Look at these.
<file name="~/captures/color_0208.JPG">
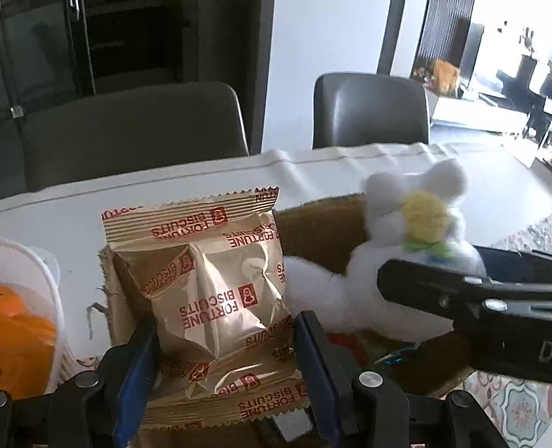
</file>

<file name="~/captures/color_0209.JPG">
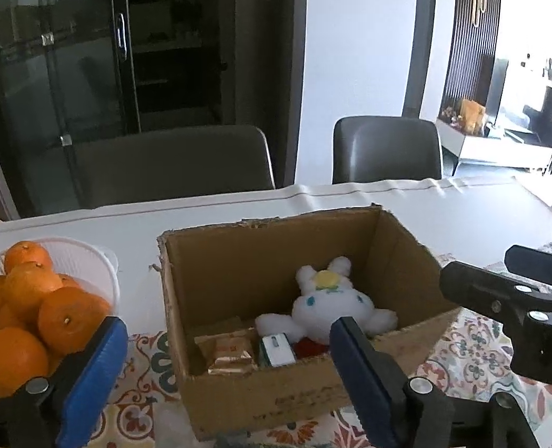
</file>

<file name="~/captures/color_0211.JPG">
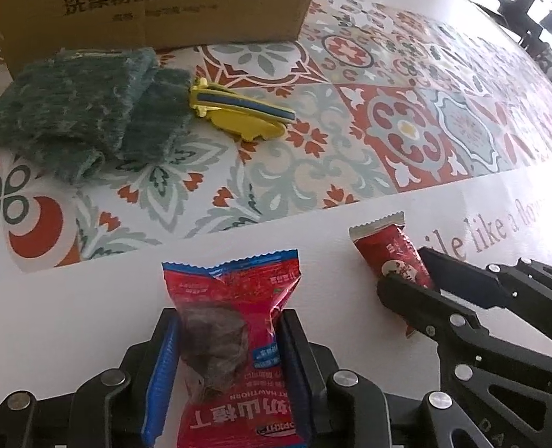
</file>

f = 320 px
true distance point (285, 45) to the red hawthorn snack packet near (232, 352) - 0.241 m
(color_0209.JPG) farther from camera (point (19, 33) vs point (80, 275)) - point (19, 33)
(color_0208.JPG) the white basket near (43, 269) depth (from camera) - 0.233 m
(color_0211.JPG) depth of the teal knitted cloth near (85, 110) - 0.136 m
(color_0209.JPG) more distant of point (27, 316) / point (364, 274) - point (364, 274)
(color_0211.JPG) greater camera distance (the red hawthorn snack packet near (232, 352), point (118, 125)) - point (118, 125)
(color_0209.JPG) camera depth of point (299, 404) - 0.239 m
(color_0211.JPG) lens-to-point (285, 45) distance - 0.244 m
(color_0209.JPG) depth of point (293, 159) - 1.576 m
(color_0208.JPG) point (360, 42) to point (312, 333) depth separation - 1.226 m
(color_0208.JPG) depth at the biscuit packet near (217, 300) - 0.091 m
